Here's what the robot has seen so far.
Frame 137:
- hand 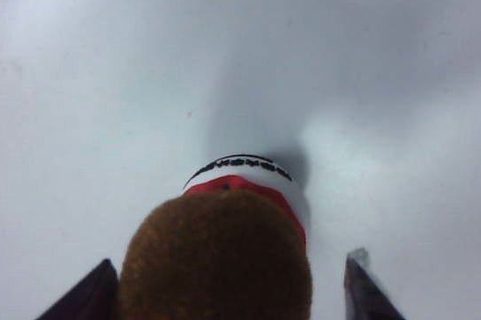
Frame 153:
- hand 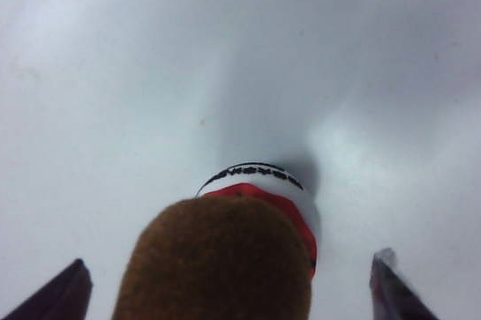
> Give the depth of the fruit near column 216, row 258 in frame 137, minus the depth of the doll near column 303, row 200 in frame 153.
-87 mm
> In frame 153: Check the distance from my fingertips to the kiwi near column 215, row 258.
6 mm
